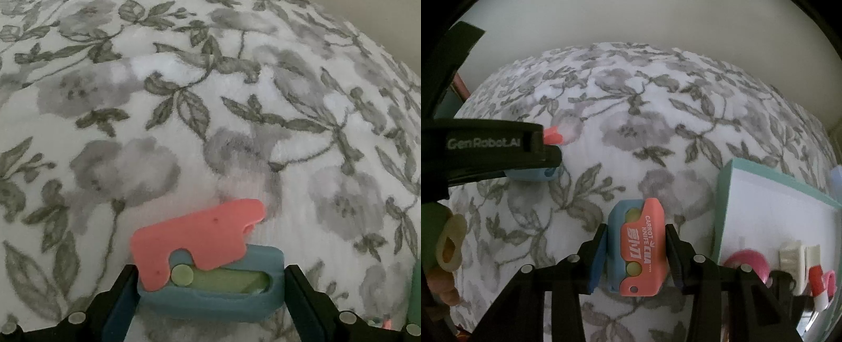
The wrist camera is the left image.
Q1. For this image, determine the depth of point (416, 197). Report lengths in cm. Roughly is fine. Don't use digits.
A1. Seventeen centimetres

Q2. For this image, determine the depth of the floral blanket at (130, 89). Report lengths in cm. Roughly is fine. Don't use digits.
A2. Sixteen centimetres

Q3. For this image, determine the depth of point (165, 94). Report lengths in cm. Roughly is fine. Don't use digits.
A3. Sixteen centimetres

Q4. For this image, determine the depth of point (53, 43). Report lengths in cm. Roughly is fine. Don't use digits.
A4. Seventeen centimetres

